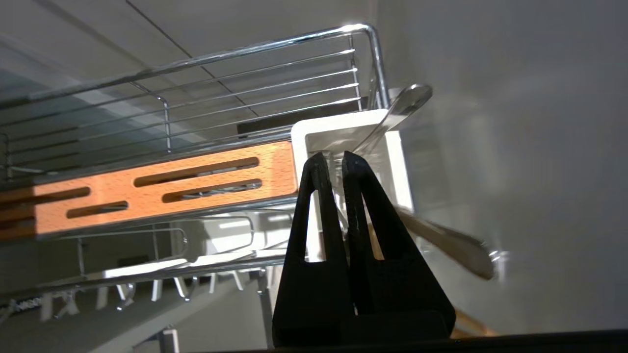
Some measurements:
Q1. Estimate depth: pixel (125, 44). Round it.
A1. 36cm.

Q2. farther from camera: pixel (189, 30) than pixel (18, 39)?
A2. Yep.

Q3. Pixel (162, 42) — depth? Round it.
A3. 38cm.

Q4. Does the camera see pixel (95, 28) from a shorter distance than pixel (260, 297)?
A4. Yep.

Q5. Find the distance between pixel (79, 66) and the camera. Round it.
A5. 32cm.

